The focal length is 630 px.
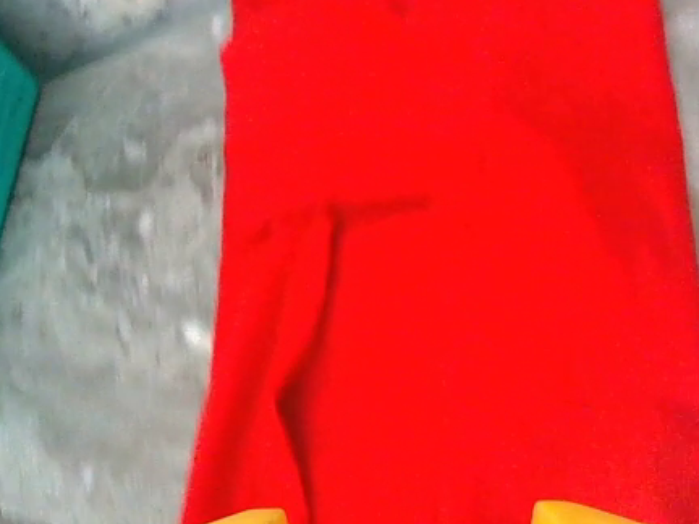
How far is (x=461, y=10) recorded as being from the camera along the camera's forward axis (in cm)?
35.2

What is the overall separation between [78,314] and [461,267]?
0.294 metres

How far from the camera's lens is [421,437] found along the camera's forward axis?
0.281 metres

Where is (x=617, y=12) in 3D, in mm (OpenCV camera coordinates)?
(128, -120, 298)

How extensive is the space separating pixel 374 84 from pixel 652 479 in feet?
0.838

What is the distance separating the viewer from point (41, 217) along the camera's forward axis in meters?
0.531

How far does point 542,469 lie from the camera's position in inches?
9.74

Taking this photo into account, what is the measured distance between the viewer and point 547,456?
248 millimetres

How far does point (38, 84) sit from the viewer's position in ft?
1.983

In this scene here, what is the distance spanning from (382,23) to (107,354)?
27.4 cm

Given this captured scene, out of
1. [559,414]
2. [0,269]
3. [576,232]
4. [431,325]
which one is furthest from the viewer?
[0,269]

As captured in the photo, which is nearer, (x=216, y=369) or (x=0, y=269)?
(x=216, y=369)

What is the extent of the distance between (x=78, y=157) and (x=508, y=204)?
379 mm

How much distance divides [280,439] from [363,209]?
128mm

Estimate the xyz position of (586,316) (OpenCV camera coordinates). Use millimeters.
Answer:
(101, 23, 260)

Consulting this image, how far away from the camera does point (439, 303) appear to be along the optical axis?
30.1 cm

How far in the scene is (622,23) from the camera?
294mm

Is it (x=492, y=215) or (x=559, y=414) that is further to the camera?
(x=492, y=215)

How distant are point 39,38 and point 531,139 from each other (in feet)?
1.636

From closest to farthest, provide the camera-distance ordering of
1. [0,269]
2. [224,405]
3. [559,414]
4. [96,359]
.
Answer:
1. [559,414]
2. [224,405]
3. [96,359]
4. [0,269]

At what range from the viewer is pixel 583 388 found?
0.250 m

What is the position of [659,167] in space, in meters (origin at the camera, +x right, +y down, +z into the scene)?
(0.133, -0.041, 0.262)
